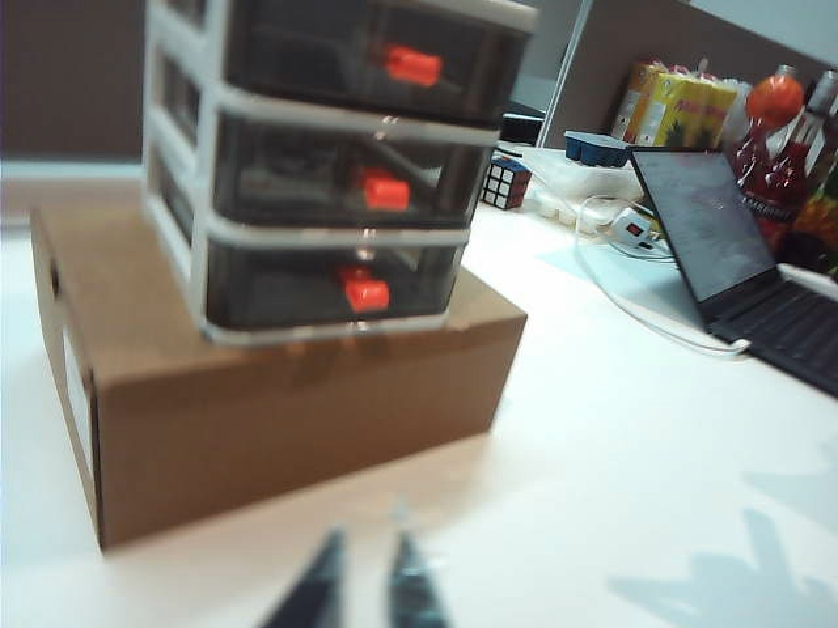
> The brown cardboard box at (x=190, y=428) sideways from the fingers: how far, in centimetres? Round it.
left 10
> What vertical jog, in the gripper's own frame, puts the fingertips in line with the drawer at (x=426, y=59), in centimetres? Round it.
up 5
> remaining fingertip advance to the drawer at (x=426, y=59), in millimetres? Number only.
208
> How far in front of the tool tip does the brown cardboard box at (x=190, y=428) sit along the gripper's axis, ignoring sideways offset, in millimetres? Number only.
141
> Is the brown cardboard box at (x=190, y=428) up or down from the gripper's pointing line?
down
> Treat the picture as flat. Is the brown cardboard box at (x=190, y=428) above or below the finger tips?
above
